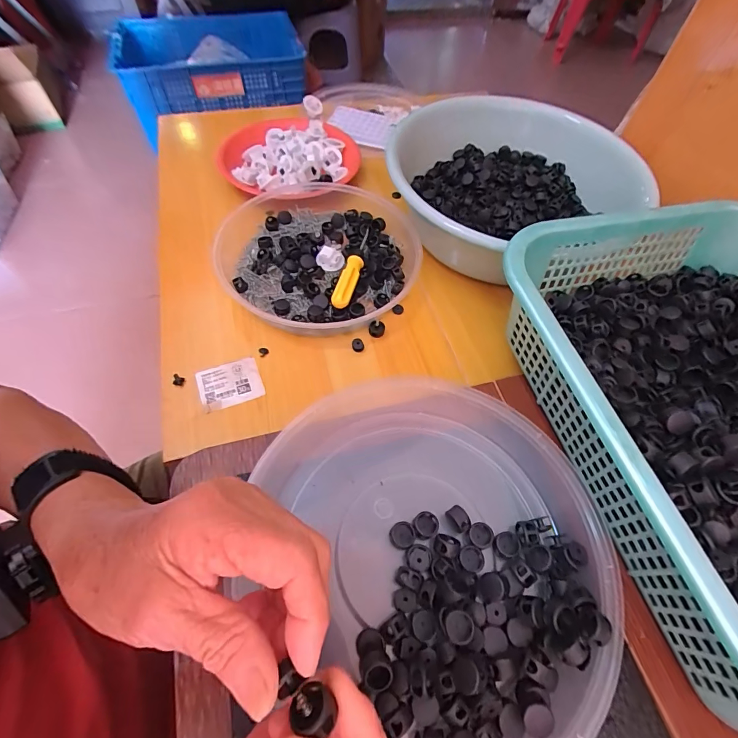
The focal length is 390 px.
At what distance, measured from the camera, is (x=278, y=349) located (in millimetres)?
408

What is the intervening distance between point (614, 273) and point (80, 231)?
1.516 meters

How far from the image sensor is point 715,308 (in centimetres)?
34.8

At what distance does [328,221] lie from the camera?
19.84 inches

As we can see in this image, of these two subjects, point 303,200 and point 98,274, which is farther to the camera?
point 98,274

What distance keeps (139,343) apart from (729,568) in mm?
1359

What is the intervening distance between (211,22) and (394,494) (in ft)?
5.371

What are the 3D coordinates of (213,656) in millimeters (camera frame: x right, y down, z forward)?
(-59, 109, 148)

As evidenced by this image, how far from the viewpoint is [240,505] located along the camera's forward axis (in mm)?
152

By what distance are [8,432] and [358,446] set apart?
0.231 metres

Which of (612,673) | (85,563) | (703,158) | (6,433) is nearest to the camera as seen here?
(85,563)

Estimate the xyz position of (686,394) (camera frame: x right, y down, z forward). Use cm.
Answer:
(25.1, 2.0, 30.9)

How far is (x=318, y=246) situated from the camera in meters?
0.473

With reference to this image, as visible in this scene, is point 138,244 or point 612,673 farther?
point 138,244

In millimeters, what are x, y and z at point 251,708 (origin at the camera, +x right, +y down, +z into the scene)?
(-43, 125, 143)

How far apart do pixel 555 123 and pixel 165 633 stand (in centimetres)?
65.7

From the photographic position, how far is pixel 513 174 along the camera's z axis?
0.530 metres

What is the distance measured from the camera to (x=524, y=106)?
52.5 centimetres

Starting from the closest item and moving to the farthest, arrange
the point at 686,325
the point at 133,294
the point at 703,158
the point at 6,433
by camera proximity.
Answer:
1. the point at 6,433
2. the point at 686,325
3. the point at 703,158
4. the point at 133,294

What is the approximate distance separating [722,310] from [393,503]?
0.335 metres

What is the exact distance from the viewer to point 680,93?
44.3 cm

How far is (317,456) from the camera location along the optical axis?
0.295 meters
